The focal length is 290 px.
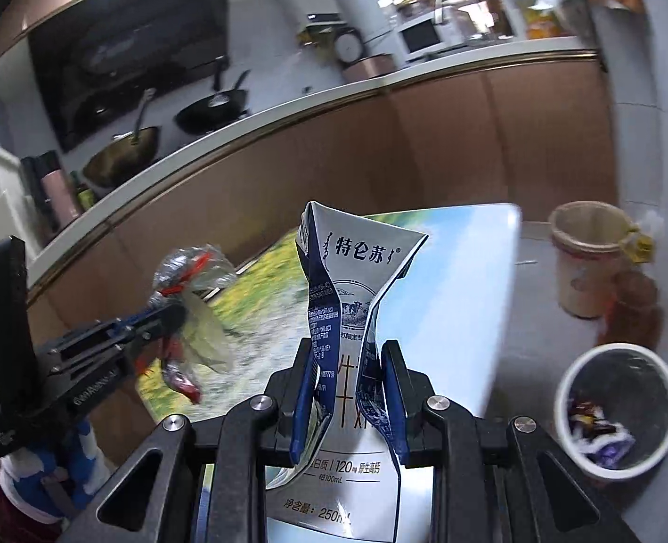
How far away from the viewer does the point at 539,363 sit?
61.8 centimetres

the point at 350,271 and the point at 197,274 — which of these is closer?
the point at 350,271

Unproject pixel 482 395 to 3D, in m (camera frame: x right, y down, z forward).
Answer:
(0.131, 0.111, 0.219)

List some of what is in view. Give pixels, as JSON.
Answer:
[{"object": "white bin", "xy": [617, 398]}]

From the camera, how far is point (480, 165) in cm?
102.8

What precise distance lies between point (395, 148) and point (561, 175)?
71.4 cm

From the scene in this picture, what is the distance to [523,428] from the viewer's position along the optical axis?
57mm

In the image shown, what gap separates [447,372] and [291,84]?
1.682m

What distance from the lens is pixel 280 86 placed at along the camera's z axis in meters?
1.376

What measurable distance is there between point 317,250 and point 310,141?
2.989 ft

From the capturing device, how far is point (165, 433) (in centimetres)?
5.9

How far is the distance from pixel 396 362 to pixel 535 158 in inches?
44.24

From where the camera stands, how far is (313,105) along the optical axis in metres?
0.882

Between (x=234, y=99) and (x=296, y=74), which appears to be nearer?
(x=234, y=99)

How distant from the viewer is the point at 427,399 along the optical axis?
7.6 cm

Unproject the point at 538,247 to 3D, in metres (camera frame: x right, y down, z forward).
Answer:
(0.837, -0.102, 0.979)

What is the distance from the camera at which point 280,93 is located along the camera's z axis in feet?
4.550

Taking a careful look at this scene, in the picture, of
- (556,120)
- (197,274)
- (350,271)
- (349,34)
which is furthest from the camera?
(349,34)
